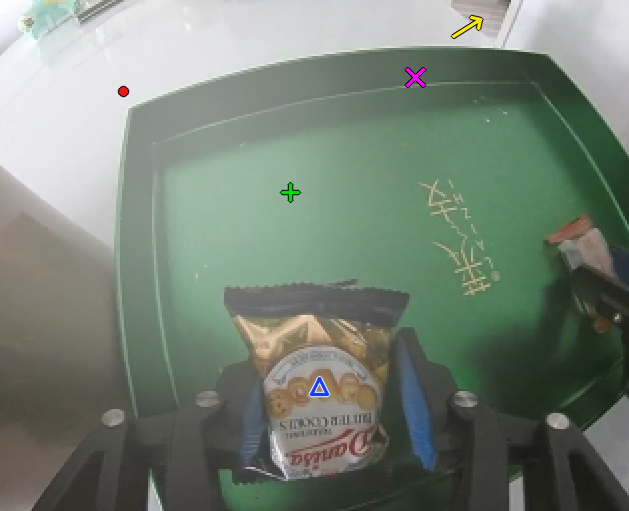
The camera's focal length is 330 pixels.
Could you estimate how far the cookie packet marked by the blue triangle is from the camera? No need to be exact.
Around 89 millimetres

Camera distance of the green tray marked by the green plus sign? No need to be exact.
Around 158 millimetres

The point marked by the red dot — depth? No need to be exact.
Around 205 millimetres

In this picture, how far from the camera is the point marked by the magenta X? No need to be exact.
Around 178 millimetres

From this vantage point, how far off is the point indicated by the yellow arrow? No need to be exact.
Around 1608 millimetres

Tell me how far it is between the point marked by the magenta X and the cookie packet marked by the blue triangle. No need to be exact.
Around 186 millimetres

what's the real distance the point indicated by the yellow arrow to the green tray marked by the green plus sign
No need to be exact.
Around 2455 millimetres

